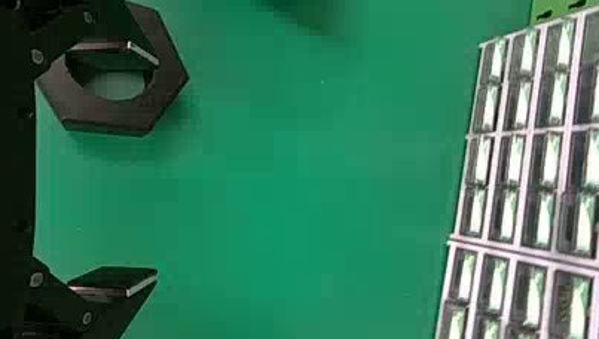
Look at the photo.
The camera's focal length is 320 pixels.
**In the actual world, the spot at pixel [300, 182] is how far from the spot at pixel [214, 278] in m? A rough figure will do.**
0.12 m

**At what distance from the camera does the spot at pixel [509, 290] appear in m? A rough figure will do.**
0.40 m

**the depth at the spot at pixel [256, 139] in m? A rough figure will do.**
0.31 m

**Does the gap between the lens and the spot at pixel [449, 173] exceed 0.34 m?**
Yep

